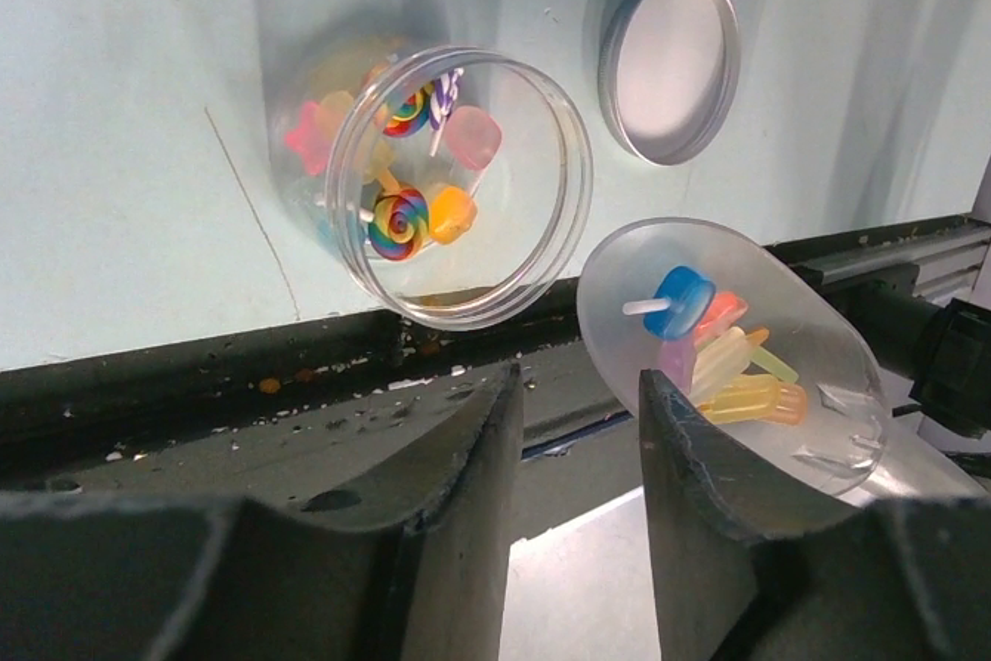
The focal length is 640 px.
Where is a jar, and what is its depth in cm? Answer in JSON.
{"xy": [445, 206], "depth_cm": 23.6}
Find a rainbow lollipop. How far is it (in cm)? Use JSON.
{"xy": [401, 213], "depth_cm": 22.1}
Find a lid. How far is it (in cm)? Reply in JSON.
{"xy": [672, 43], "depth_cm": 29.3}
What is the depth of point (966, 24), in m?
0.494
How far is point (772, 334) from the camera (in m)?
0.184
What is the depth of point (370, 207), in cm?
21.3
